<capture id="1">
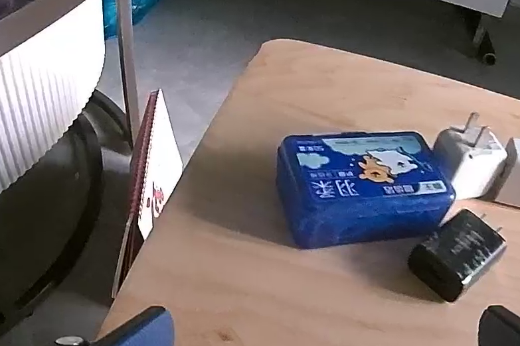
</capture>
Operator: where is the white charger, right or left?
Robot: right
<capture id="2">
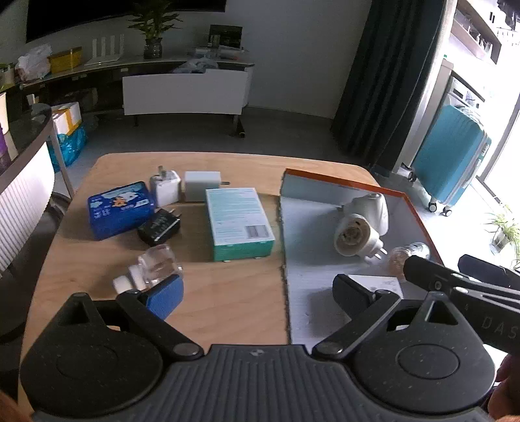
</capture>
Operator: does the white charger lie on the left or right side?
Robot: left
